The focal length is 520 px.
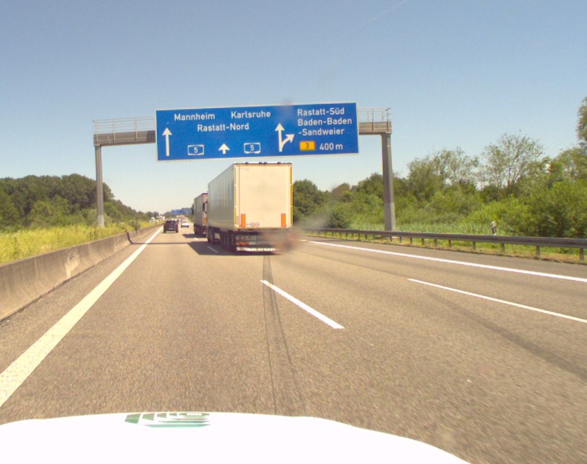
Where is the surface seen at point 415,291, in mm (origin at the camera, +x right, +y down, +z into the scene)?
(2343, 1202, 12005)

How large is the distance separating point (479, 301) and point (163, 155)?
26.5 metres

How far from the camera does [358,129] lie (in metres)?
36.5

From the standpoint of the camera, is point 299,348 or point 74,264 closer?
point 299,348

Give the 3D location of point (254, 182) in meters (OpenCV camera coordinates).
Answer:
(-1.79, -2.05, 21.77)

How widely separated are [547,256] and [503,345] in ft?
51.5

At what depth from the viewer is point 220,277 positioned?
46.2 feet

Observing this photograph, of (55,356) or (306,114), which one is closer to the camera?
(55,356)

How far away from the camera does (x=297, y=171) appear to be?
22312 millimetres

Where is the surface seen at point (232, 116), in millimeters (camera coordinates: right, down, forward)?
(-4284, -7613, 34562)

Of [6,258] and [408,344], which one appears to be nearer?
[408,344]

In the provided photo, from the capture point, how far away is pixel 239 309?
9066mm

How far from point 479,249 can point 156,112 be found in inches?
805

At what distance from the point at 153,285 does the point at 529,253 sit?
15.7m

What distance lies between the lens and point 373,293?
11.4 meters

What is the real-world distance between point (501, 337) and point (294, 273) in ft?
27.4

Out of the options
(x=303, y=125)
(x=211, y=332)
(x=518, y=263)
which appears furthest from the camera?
(x=303, y=125)

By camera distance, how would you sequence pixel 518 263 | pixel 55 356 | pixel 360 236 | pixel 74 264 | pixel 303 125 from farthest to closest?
pixel 360 236 → pixel 303 125 → pixel 518 263 → pixel 74 264 → pixel 55 356

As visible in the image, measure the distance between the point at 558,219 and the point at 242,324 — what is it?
24063 millimetres

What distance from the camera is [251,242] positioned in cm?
2198

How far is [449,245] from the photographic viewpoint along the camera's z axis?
93.8 feet

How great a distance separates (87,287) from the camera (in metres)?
11.3

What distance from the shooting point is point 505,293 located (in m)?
11.9
